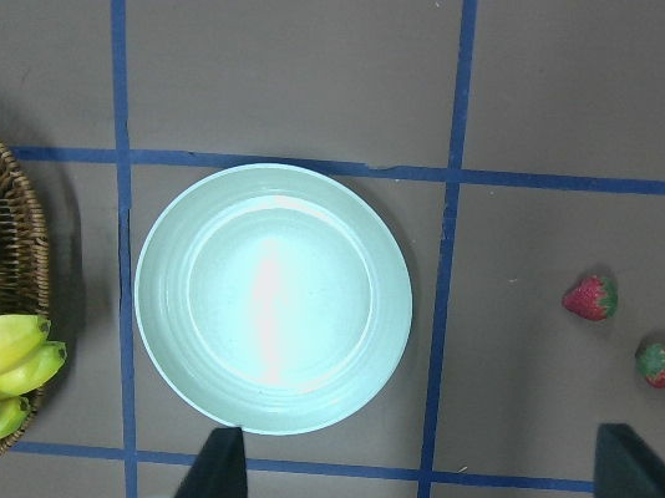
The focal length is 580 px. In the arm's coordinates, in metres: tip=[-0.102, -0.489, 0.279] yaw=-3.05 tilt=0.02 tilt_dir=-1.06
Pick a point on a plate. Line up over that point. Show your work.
Plate: pixel (274, 289)
Where the gripper would land: (404, 281)
Gap right in the picture ≈ -0.096 m
Gap up in the picture ≈ -0.007 m
Picture right, in the arm's axes = (cos(yaw), sin(yaw)) = (cos(-3.05), sin(-3.05)) = (-0.996, -0.091)
Picture up, in the arm's axes = (-sin(yaw), cos(yaw)) = (0.091, -0.996)
Move = gap right · picture right + gap up · picture up = -0.096 · (-0.996, -0.091) + (-0.007) · (0.091, -0.996) = (0.095, 0.016) m
New position = tip + move = (-0.102, -0.489) + (0.095, 0.016) = (-0.007, -0.473) m
Length of the move = √(0.095² + 0.016²) = 0.096 m
Lined up before moving (within 0.02 m)? 0.096 ≥ 0.02, so no
